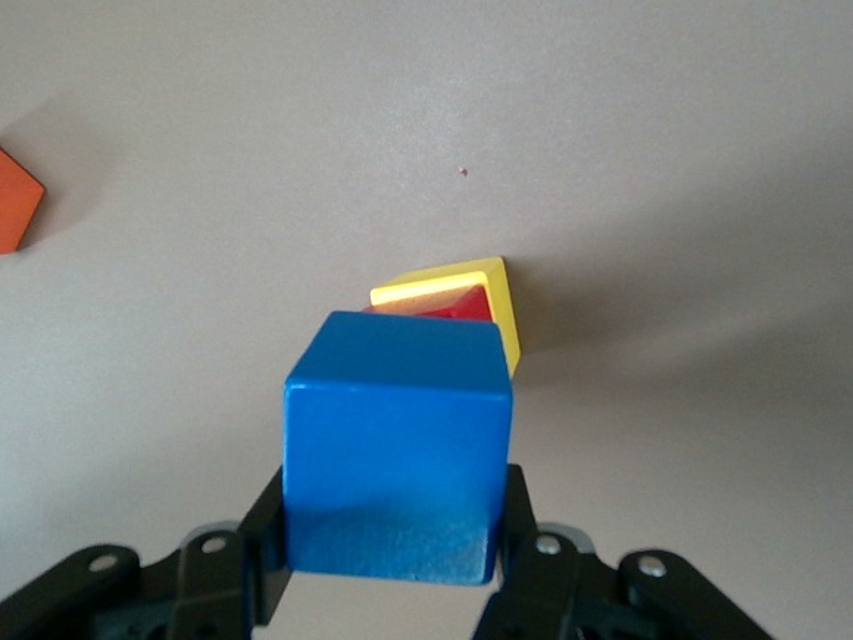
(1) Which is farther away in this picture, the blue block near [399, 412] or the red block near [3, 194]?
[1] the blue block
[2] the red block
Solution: [2] the red block
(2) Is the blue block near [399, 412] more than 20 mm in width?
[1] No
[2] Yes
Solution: [2] Yes
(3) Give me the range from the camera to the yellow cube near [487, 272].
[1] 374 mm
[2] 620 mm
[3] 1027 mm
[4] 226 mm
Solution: [4] 226 mm
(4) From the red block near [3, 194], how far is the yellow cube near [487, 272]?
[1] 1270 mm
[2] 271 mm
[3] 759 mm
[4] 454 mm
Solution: [2] 271 mm
